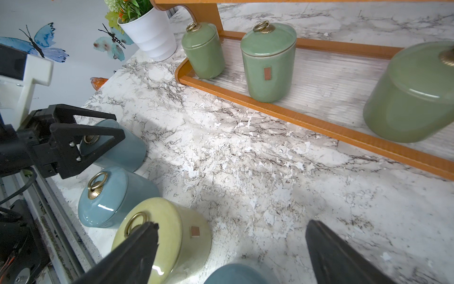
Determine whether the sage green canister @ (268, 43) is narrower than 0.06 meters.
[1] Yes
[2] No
2
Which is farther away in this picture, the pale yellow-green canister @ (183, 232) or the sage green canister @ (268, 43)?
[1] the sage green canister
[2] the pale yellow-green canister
1
